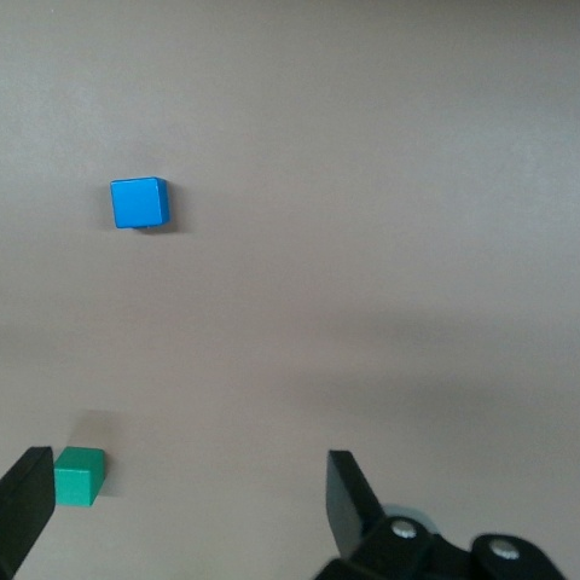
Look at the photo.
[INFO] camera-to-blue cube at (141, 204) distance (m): 0.479
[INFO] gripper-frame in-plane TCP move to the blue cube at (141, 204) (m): 0.073 left, 0.111 up
